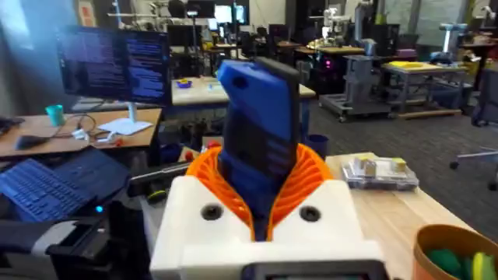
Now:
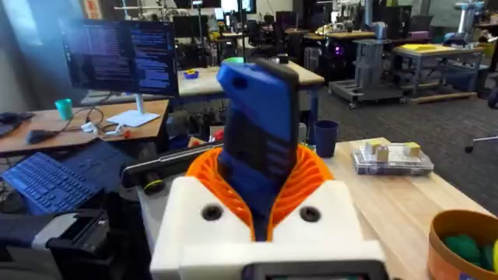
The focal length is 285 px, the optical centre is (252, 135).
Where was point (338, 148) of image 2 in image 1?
[328, 161]
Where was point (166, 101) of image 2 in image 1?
[159, 110]
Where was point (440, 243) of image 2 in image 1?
[423, 256]
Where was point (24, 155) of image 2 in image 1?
[13, 161]
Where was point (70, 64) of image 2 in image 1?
[64, 70]
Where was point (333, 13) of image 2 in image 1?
[324, 28]
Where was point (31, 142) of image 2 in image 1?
[21, 148]
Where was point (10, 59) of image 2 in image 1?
[0, 62]
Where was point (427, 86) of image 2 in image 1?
[414, 102]
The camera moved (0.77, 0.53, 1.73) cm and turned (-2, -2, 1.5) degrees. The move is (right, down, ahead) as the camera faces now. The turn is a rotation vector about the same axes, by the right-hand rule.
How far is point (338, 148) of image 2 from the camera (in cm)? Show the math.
Same point in image 1: (328, 161)
Lens distortion: small
Corrected for the turn = (328, 161) rotated by (2, 2, -1.5) degrees = (339, 149)
Disparity in x = 339 - 338 = 1 px, too small to triangulate
Depth by eye ≈ 90.5 cm
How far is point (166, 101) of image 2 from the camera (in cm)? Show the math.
Same point in image 1: (159, 110)
Lens distortion: small
Corrected for the turn = (159, 110) rotated by (2, 2, -1.5) degrees = (169, 103)
Disparity in x = 169 - 166 = 3 px, too small to triangulate
Depth by eye ≈ 147.2 cm
